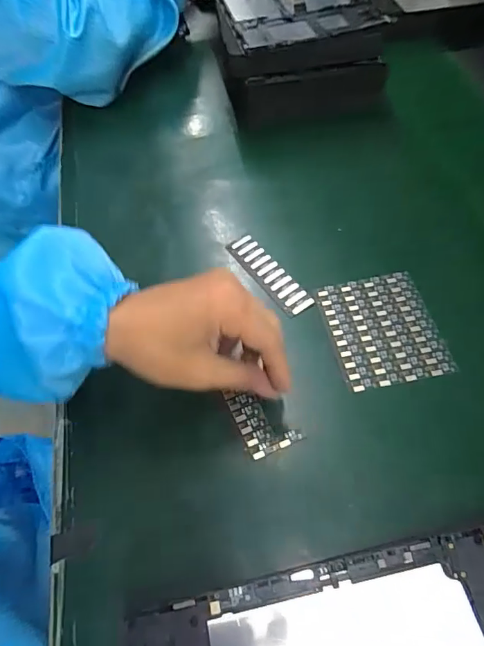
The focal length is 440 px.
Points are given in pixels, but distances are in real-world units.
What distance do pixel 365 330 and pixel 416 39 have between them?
1.590 ft

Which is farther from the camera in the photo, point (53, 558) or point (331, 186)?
point (331, 186)

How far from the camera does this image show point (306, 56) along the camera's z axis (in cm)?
46.2

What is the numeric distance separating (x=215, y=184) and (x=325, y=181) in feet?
0.360

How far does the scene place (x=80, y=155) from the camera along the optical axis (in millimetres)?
520

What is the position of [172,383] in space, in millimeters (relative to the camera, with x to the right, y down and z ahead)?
(-41, 37, 262)

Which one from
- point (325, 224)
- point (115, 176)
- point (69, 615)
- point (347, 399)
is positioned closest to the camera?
point (69, 615)

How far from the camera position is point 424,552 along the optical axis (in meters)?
0.238

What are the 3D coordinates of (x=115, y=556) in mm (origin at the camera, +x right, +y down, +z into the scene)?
(-79, 147, 266)

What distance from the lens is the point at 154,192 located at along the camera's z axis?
465mm

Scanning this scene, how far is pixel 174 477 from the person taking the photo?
296 millimetres

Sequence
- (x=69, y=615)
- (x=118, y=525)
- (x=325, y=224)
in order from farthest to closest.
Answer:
1. (x=325, y=224)
2. (x=118, y=525)
3. (x=69, y=615)

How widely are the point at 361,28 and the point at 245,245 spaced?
250 mm

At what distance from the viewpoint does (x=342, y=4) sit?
1.596 feet

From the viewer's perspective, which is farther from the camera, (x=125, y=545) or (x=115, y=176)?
(x=115, y=176)

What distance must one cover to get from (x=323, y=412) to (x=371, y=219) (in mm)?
227

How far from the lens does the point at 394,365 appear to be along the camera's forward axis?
1.091 ft

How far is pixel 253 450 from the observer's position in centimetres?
30.1

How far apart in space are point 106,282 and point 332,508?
0.200m

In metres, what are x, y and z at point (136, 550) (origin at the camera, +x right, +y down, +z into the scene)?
(-0.067, 0.144, 0.269)

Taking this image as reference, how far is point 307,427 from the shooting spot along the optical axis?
12.15 inches

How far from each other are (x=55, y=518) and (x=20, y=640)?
90mm

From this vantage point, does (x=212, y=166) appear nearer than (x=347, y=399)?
No
